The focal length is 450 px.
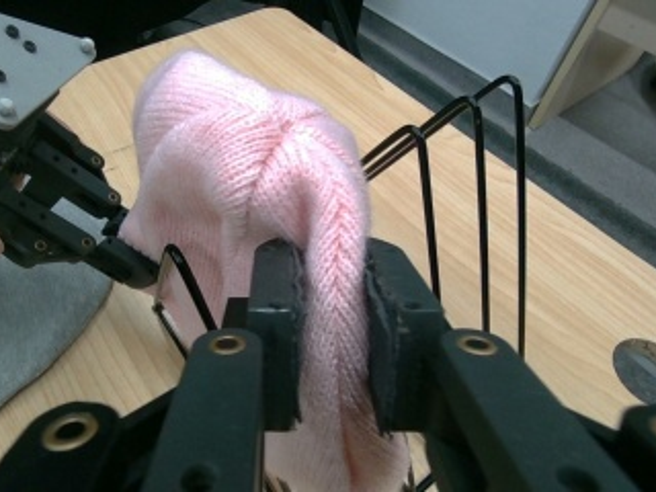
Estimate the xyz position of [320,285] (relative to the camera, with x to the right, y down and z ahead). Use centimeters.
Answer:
(-0.2, 0.8, 8.6)

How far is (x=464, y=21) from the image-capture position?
1.406m

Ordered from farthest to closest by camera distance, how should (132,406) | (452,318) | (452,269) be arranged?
(452,269) > (452,318) > (132,406)

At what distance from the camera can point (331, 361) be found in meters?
0.084

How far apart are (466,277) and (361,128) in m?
0.182

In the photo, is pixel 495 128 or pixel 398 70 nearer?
pixel 495 128

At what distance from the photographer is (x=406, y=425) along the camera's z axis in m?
0.077

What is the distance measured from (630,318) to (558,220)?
3.68 inches

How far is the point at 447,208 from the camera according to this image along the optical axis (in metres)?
0.387

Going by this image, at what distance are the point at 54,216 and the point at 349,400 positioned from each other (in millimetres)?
184

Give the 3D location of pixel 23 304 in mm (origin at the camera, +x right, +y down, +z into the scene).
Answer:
(-211, 41, 289)

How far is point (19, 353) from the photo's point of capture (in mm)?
264

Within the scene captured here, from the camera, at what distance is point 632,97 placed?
1.561m

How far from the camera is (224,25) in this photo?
1.754 ft

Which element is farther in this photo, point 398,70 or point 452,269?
point 398,70

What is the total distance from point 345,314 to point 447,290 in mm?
267

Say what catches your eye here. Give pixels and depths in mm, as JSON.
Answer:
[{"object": "hat", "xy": [253, 162], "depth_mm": 98}, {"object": "round metal disc", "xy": [654, 374], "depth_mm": 319}]

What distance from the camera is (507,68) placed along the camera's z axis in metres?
1.378
